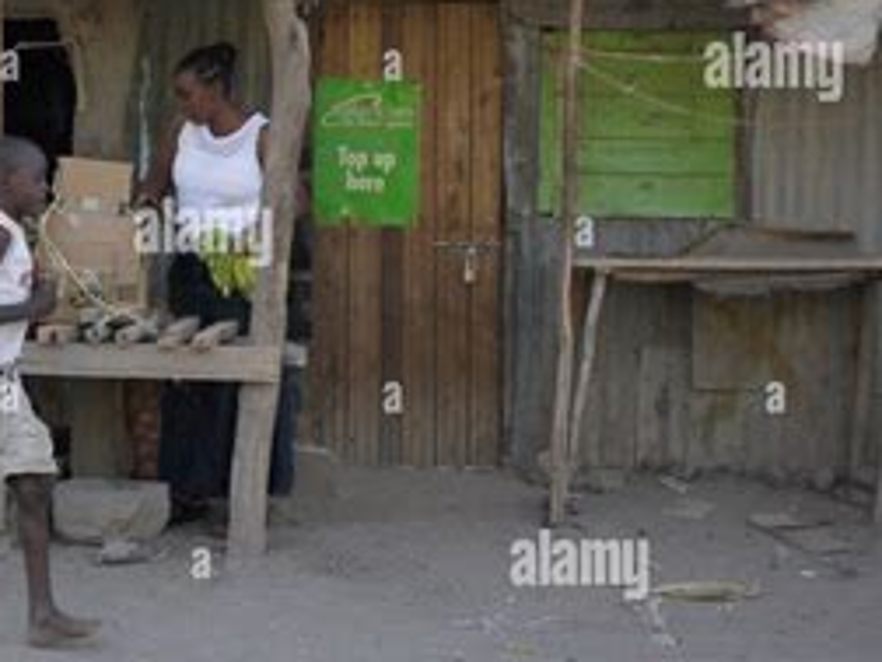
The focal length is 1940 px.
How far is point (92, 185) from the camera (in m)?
8.18
